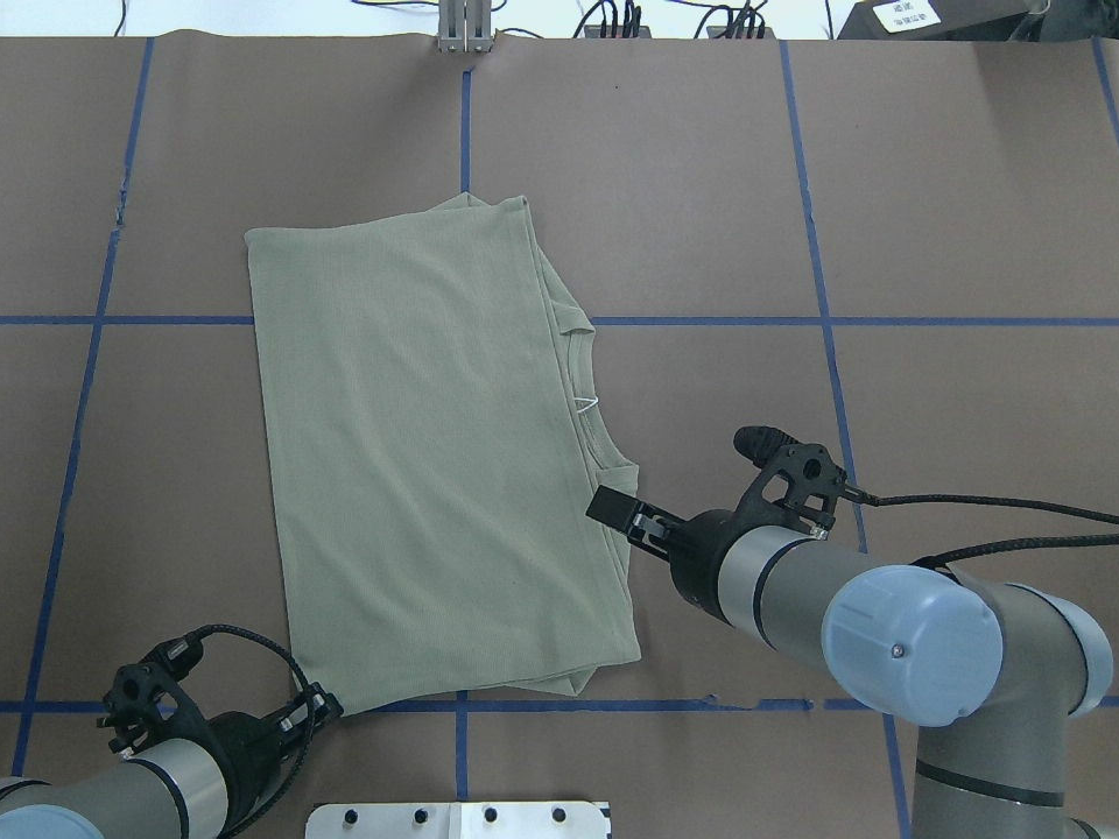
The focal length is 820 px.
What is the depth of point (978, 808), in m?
0.45
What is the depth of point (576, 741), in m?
0.75
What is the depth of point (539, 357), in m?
0.88
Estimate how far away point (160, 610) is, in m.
0.79
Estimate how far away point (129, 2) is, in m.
1.20
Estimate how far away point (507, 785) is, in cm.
73.3
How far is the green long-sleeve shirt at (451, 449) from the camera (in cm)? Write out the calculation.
True size ≈ 52.8 cm
Edges: (425, 206), (477, 692)
Size in pixels = √((477 - 425)² + (692 - 206)²) = 489 px
Depth = focal length × true size / size in pixels = 820 × 52.8 / 489 = 88.5 cm
